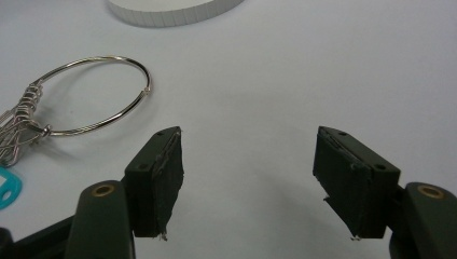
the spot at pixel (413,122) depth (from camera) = 5.7 inches
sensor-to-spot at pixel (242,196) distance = 5.1 inches
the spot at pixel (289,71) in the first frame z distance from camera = 7.0 inches
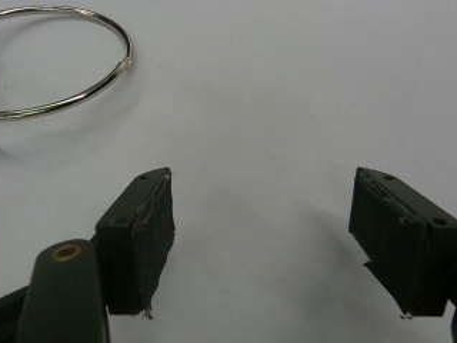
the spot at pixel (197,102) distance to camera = 5.8 inches
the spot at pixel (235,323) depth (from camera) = 4.1 inches
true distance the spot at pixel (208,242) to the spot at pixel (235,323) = 1.1 inches
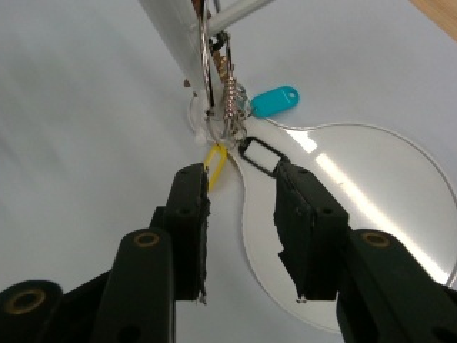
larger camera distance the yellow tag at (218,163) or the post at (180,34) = the yellow tag
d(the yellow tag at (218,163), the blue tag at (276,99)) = 3.0 inches
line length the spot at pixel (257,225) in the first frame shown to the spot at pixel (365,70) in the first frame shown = 5.4 inches
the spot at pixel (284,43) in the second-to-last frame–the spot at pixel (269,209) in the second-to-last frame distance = 3.7 inches
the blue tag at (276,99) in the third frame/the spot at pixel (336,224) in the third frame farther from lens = the blue tag at (276,99) in the third frame
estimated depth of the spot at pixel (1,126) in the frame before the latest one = 5.6 inches
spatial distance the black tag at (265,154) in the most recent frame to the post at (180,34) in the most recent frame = 5.9 inches
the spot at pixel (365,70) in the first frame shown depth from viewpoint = 6.7 inches
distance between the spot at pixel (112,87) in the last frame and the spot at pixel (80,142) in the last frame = 2.5 inches
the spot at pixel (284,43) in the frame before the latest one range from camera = 6.5 inches
